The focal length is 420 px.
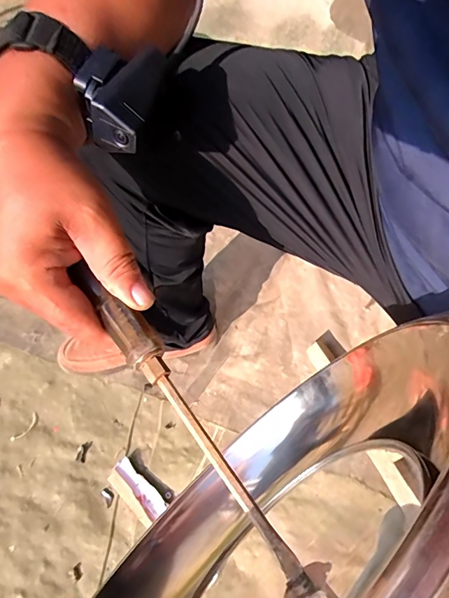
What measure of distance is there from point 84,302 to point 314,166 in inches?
8.49

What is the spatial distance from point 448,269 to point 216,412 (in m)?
0.49

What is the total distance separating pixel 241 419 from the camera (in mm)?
659

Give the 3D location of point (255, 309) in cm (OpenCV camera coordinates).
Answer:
(5.8, 1.9, 78.3)

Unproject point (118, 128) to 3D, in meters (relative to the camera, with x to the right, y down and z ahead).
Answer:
(-0.061, -0.097, 0.241)

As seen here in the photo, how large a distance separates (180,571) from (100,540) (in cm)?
38.9

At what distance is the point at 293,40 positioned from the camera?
126.0cm

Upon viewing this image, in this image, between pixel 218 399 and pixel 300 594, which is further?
pixel 218 399

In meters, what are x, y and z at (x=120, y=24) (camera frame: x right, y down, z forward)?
(-0.066, -0.173, 0.266)

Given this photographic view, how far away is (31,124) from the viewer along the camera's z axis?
0.22 metres

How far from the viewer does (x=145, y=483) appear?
1.992 ft

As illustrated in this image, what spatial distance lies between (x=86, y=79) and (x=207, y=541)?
0.941ft

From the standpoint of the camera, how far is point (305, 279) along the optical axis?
81.6cm

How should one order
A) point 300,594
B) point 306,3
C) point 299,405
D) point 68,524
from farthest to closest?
point 306,3, point 68,524, point 299,405, point 300,594

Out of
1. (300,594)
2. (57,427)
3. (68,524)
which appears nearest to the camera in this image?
(300,594)

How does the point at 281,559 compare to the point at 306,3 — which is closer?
the point at 281,559

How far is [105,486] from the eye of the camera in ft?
2.01

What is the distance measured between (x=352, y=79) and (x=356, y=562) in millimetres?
540

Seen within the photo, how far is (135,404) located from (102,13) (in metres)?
0.54

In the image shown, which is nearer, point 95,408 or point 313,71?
point 313,71

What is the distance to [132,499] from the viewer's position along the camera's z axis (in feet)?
1.95

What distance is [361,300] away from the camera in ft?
2.57

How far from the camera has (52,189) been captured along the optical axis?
22.1 cm
